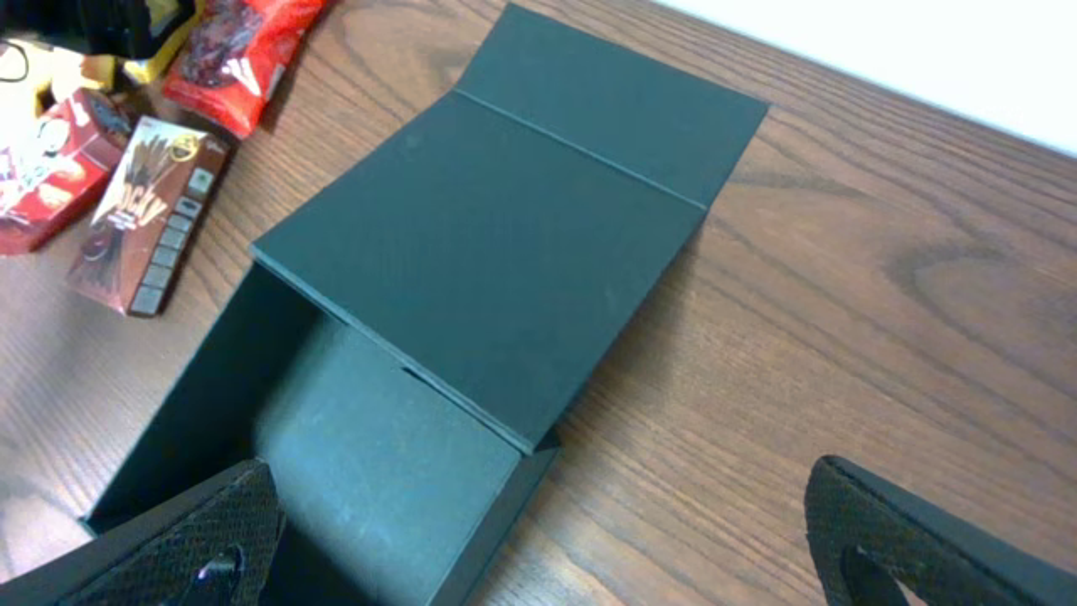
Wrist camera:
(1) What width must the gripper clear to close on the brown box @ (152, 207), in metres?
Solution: 0.075 m.
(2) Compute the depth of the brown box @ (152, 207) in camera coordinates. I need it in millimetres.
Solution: 406 mm.
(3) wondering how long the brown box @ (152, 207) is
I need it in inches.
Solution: 5.6 in.
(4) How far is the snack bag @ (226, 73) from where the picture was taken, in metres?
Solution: 0.415 m.
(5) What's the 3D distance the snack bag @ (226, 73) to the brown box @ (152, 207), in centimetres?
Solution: 11.7 cm.
